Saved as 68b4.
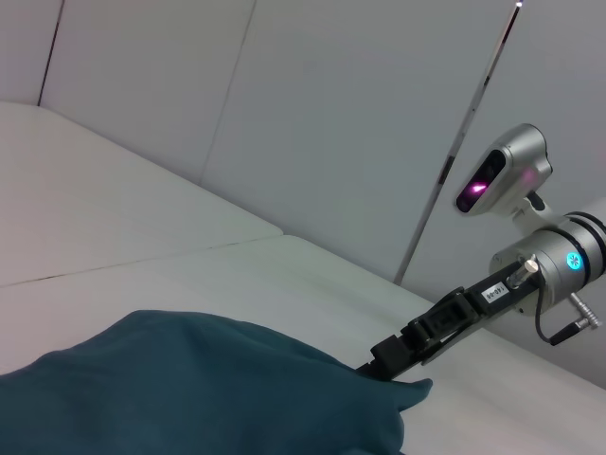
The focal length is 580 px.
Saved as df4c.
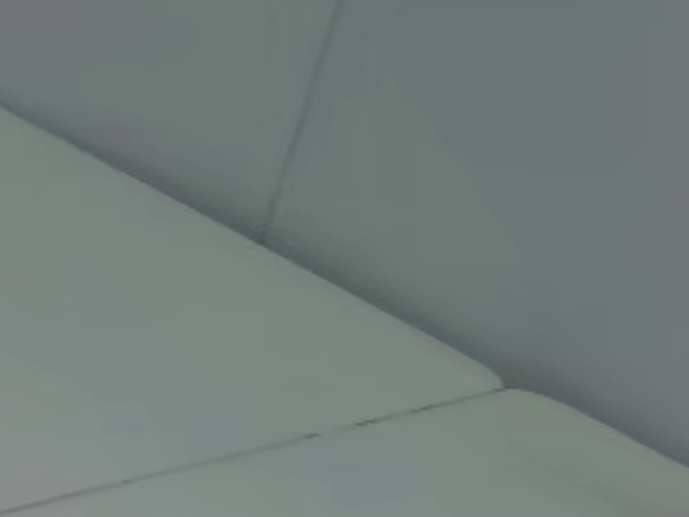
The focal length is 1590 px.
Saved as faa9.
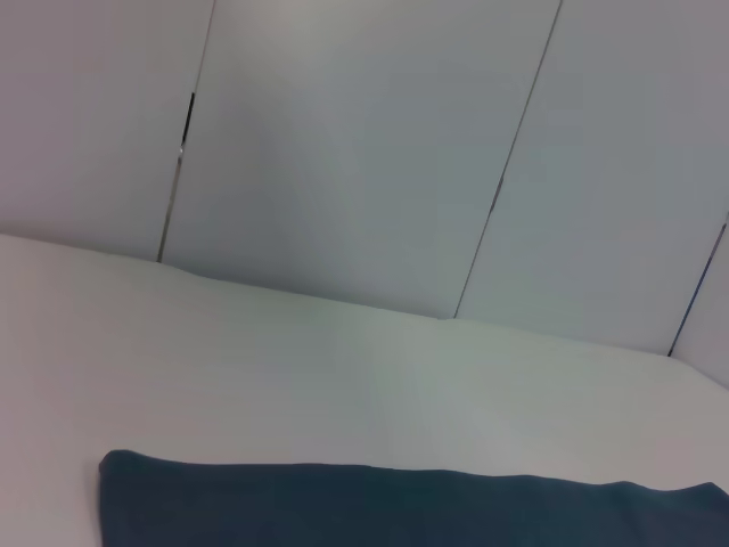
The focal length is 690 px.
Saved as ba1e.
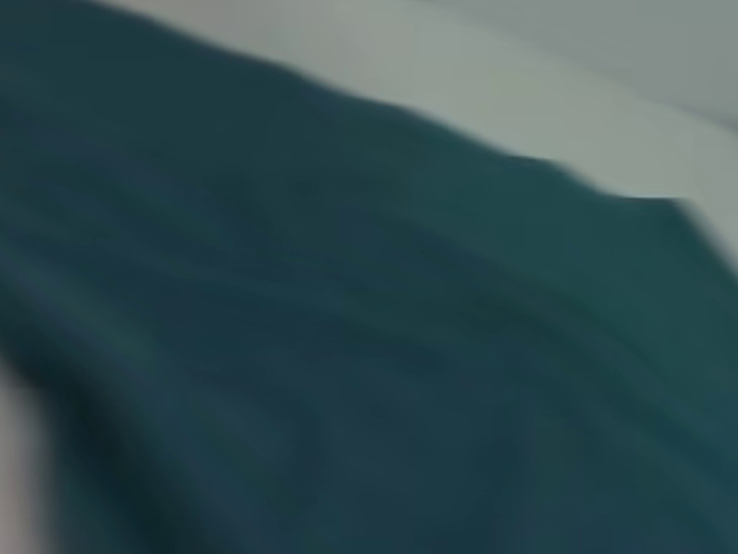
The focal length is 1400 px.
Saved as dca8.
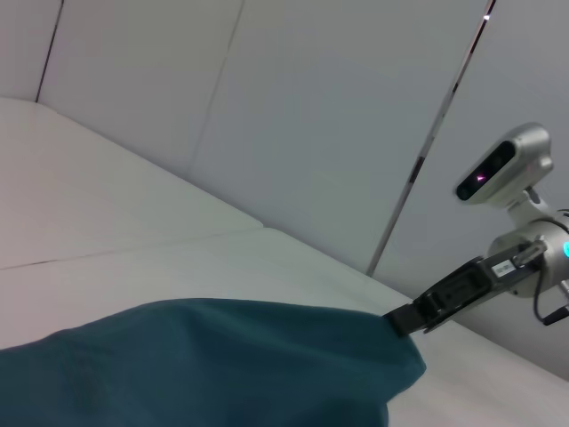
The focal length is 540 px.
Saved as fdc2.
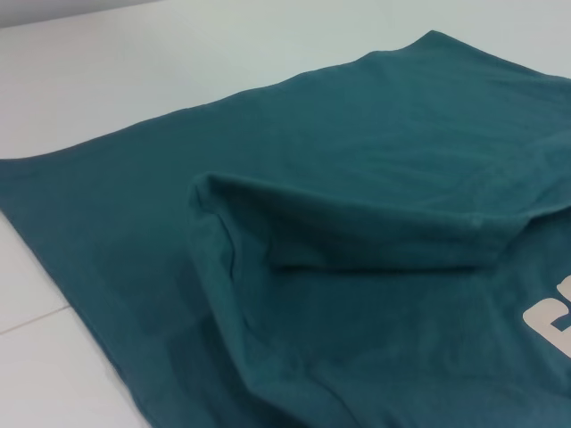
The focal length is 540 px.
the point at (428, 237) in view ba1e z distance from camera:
23.8 inches
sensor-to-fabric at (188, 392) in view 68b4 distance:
15.9 inches
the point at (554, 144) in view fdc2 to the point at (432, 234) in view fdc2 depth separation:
5.6 inches
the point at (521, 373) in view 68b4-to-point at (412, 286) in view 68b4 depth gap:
6.2 inches
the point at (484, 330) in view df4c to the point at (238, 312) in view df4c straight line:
6.0 inches
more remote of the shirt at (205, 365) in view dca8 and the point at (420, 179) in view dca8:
the point at (420, 179) in view dca8
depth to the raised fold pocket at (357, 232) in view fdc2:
12.1 inches
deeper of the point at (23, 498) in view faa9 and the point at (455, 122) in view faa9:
the point at (455, 122) in view faa9
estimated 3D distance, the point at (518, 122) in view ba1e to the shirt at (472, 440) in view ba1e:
17.5 inches
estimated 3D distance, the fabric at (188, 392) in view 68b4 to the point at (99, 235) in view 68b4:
11.2 inches
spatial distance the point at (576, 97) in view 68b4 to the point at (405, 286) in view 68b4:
13.1 inches
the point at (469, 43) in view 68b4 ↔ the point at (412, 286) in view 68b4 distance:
13.5 inches
